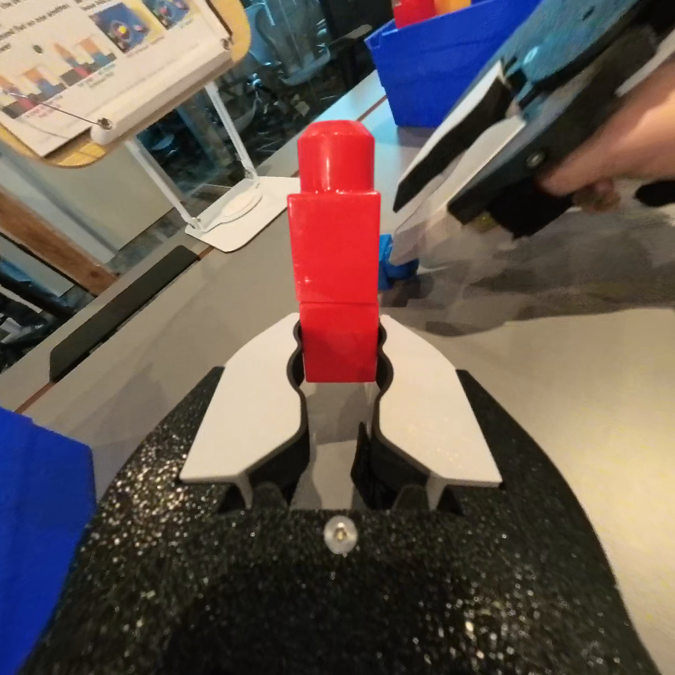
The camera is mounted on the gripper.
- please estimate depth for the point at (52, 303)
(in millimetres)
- 1521 mm
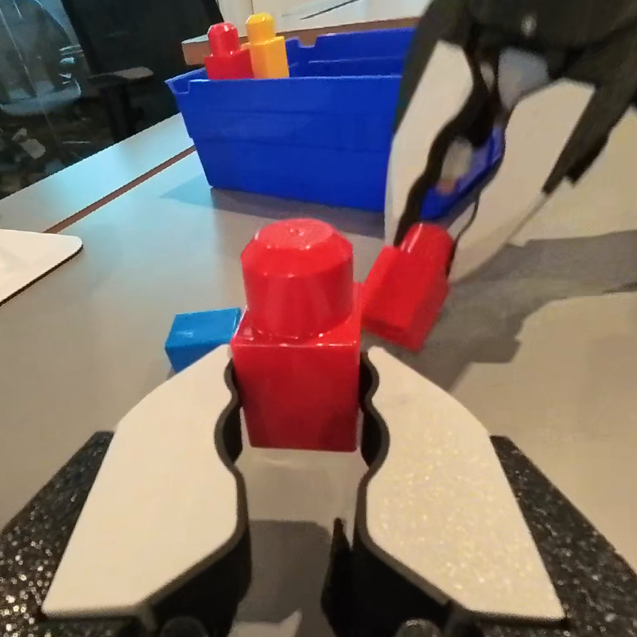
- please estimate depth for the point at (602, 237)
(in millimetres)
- 339 mm
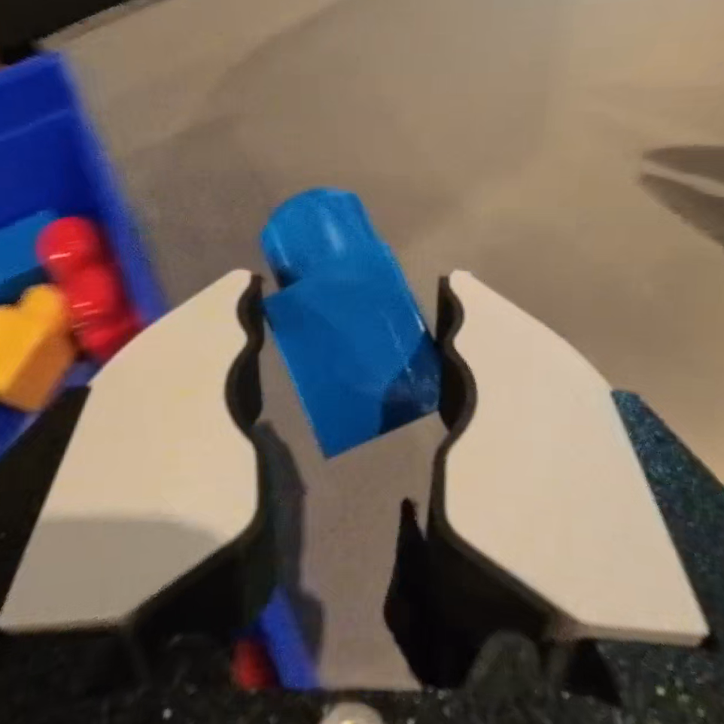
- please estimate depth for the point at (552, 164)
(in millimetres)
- 334 mm
